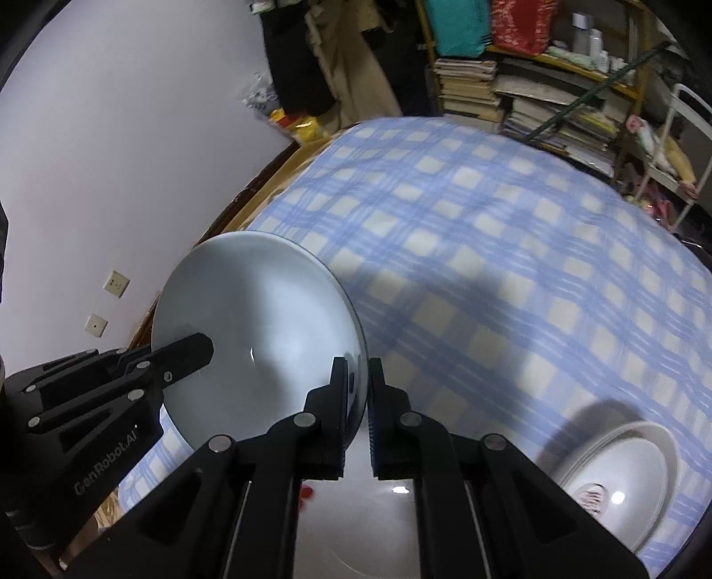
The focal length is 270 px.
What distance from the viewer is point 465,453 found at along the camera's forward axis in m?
0.06

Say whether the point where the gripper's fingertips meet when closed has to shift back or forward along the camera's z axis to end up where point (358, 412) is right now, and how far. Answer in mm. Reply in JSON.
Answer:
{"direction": "back", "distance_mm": 33}

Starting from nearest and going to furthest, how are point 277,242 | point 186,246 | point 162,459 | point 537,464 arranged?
point 277,242
point 537,464
point 162,459
point 186,246

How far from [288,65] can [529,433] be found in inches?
40.35

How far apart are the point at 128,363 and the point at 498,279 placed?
0.873 ft

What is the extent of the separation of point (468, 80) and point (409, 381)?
907 mm

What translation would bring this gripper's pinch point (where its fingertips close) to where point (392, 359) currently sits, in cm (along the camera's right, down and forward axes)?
(2.9, 1.5, 8.7)

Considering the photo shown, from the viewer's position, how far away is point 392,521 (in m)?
0.16

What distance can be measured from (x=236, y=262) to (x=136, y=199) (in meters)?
0.98

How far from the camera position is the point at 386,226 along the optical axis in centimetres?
27.6

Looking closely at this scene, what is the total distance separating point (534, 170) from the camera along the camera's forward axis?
253 millimetres

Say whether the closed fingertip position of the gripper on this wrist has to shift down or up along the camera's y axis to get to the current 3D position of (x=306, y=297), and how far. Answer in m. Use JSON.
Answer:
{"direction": "up", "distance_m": 0.035}

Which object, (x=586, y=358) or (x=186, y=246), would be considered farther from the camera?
(x=186, y=246)

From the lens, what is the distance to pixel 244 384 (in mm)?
145

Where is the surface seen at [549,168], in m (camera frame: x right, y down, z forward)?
(0.241, -0.157, 0.250)

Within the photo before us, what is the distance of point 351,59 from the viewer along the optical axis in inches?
25.94

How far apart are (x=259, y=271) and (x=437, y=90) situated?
3.170 ft

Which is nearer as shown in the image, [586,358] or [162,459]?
[586,358]

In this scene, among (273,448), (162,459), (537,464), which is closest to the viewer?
(273,448)

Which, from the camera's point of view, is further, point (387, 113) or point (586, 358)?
point (387, 113)

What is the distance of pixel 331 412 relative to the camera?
82mm

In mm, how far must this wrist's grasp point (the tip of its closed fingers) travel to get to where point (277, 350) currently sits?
49

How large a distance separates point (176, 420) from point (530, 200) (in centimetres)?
35.2

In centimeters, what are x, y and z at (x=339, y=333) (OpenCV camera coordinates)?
(-0.7, 1.8, 12.7)

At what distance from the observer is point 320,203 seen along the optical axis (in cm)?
32.8

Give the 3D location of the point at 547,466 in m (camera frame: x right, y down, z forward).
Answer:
(0.149, 0.132, 0.142)

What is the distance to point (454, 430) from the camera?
0.18 meters
